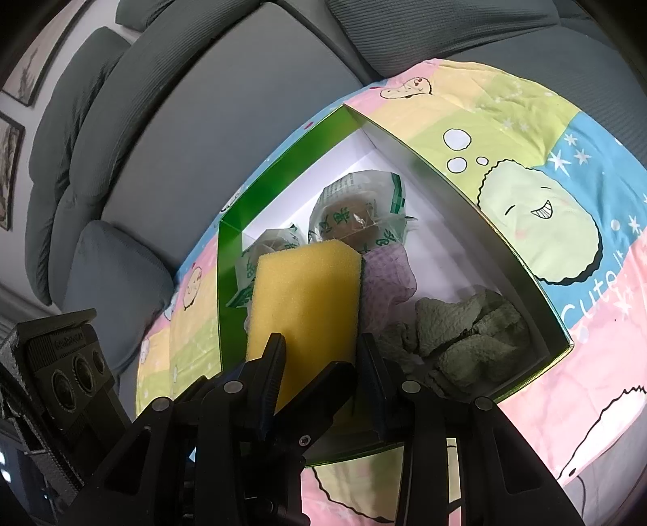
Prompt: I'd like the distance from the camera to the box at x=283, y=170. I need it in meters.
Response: 0.253 meters

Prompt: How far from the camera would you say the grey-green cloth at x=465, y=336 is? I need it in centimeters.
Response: 12.0 centimeters

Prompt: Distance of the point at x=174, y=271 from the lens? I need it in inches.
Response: 26.6 inches

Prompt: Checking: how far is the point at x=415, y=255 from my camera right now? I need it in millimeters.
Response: 185 millimeters

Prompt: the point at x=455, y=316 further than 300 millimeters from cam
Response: No

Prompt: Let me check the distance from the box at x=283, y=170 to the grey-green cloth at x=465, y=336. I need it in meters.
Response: 0.234 meters

